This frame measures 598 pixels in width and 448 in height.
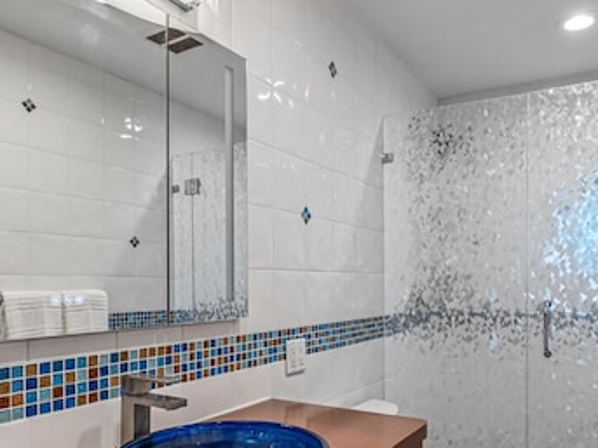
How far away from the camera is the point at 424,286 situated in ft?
8.13

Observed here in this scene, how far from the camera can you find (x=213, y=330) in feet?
4.97

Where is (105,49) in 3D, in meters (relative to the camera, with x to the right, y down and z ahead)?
(-0.42, -0.38, 1.29)

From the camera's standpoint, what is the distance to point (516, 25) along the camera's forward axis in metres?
2.47

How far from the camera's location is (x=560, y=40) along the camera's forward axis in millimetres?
2606

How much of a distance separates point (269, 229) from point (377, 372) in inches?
38.5

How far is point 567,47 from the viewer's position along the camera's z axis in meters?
2.68

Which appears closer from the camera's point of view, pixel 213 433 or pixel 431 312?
pixel 213 433

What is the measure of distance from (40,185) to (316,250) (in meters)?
1.06

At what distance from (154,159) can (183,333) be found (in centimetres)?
44

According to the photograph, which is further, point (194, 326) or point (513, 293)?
point (513, 293)

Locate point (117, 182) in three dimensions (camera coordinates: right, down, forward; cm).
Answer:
(-40, -9, 128)

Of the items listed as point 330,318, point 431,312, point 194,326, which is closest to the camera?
point 194,326

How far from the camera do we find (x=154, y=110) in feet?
4.54

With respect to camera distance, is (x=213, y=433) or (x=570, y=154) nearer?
(x=213, y=433)

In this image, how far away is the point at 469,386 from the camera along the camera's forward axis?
232 centimetres

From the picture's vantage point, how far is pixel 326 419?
1461 millimetres

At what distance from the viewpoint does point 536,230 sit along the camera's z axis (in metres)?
2.21

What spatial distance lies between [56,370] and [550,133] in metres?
1.97

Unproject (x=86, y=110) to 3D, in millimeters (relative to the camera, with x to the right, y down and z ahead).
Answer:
(-449, -236, 1236)

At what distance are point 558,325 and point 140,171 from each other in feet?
5.57

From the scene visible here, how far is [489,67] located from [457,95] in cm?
43

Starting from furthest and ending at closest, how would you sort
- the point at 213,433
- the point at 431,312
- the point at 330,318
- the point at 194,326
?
1. the point at 431,312
2. the point at 330,318
3. the point at 194,326
4. the point at 213,433
